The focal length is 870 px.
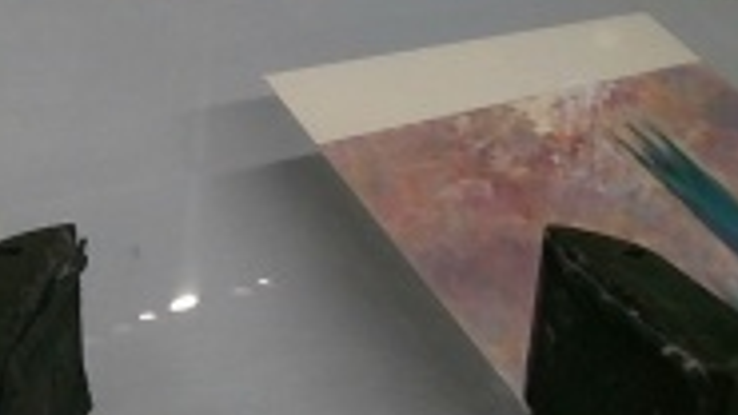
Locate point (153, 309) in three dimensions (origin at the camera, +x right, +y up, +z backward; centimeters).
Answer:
(-4.3, -2.0, -16.9)

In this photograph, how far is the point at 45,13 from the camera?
20.1 centimetres

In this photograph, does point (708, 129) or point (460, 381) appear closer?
point (460, 381)

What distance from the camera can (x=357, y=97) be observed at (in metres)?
0.19

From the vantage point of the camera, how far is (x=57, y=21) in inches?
7.94

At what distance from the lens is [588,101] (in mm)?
218

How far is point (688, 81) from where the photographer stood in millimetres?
241

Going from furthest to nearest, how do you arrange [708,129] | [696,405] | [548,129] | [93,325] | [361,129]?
[708,129] → [548,129] → [361,129] → [93,325] → [696,405]

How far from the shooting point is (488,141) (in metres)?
0.19

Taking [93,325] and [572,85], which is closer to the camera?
[93,325]

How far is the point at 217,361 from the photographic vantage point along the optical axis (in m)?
0.17

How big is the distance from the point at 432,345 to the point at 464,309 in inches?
1.78

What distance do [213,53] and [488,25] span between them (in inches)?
3.67

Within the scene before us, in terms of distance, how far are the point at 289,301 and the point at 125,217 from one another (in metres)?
0.04

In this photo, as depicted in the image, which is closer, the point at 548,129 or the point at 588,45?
the point at 548,129

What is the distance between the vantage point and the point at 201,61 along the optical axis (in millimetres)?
214

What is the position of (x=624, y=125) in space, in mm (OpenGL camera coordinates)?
(59, 19, -216)

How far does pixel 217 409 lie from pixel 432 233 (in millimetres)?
53

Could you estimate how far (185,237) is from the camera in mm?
182

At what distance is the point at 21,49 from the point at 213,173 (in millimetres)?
52

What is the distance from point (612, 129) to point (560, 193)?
0.109 ft

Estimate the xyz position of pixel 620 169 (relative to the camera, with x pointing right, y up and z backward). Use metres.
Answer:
(0.054, 0.008, -0.201)

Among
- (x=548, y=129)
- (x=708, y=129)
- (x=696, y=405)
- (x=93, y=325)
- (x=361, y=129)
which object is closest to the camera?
(x=696, y=405)
